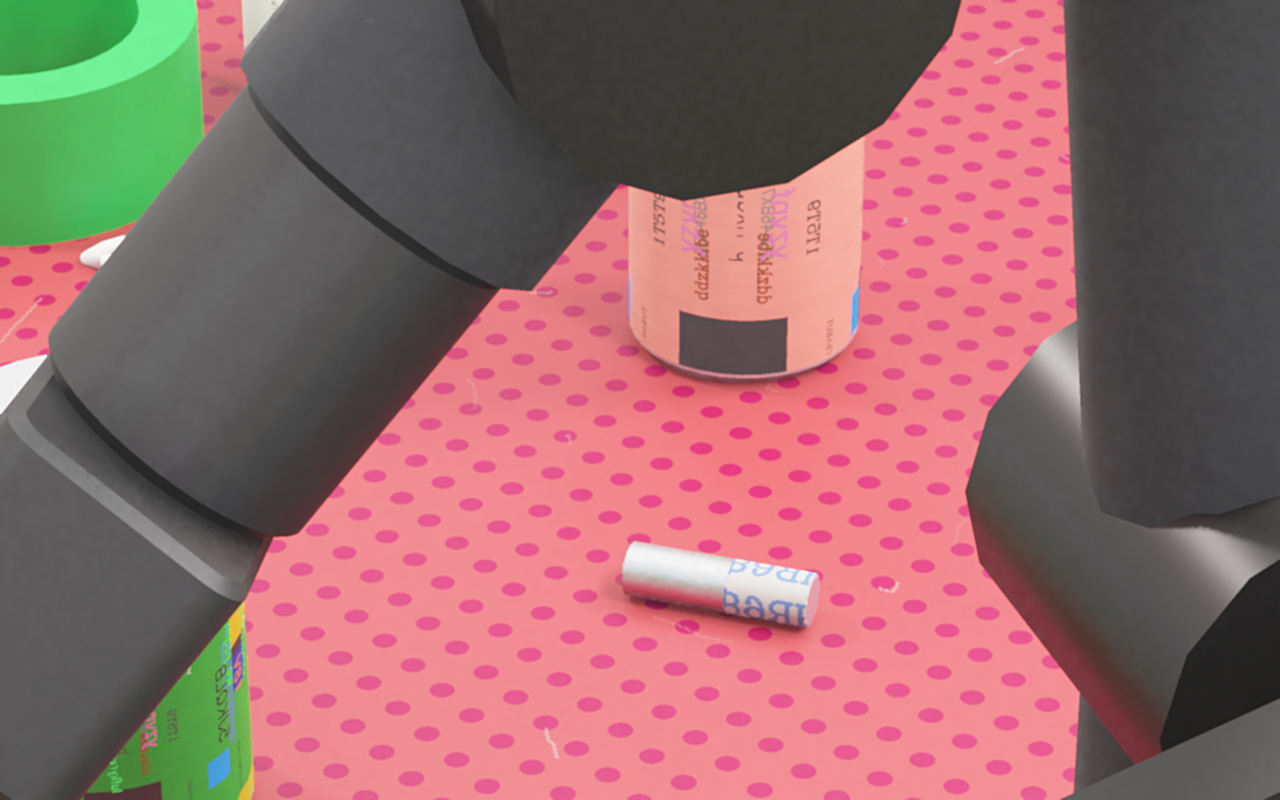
[INFO] the battery located at 720,584 camera range (inches): 47
[INFO] closer to camera (the point at 634,635 vs the point at 153,3): point at 634,635
[INFO] sensor-to-point at 667,290 distance (inches): 51
[INFO] estimated depth of the point at 947,10 (inches): 30
[INFO] the point at 243,677 depth from viewpoint (inches): 44
